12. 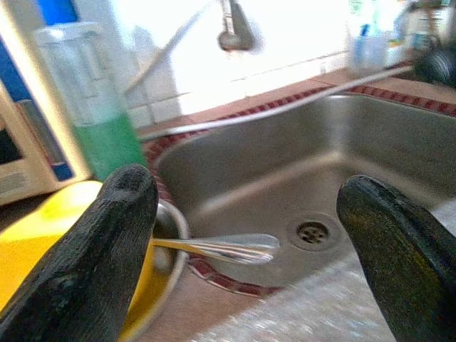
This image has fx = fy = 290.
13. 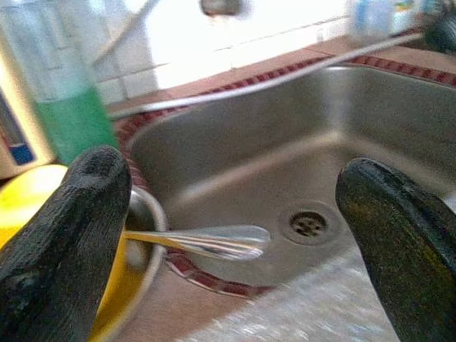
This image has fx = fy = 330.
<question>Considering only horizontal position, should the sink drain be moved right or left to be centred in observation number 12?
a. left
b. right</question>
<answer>a</answer>
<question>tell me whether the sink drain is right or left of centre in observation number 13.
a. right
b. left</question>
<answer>a</answer>
